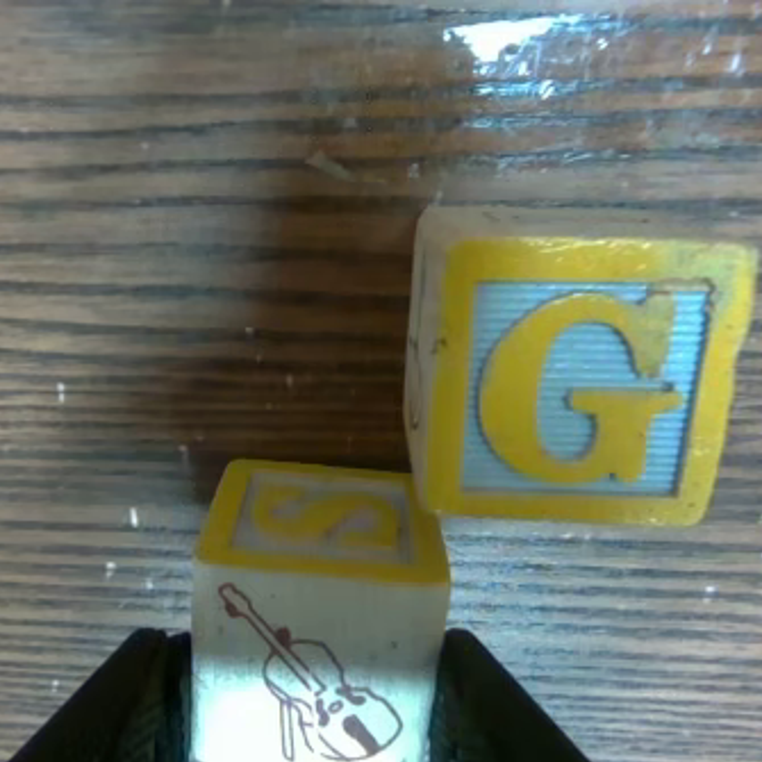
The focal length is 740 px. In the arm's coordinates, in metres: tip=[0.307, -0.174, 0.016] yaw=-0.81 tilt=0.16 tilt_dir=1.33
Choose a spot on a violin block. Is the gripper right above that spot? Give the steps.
Violin block: pixel (319, 599)
Going straight down, the gripper lands at: (278, 672)
Gap right in the image ≈ 0.006 m
Gap up in the image ≈ 0.015 m
Image right, in the arm's axes = (cos(yaw), sin(yaw)) = (cos(-0.81), sin(-0.81)) = (0.689, -0.724)
Image up, in the arm's axes = (-sin(yaw), cos(yaw)) = (0.724, 0.689)
Move = gap right * image right + gap up * image up = 0.006 * (0.689, -0.724) + 0.015 * (0.724, 0.689) = (0.015, 0.006) m
Target = tip + move = (0.307, -0.174) + (0.015, 0.006) = (0.322, -0.168) m
Length of the move = sqrt(0.015^2 + 0.006^2) = 0.016 m
Lined up (within 0.02 m)? 0.016 < 0.02, so yes
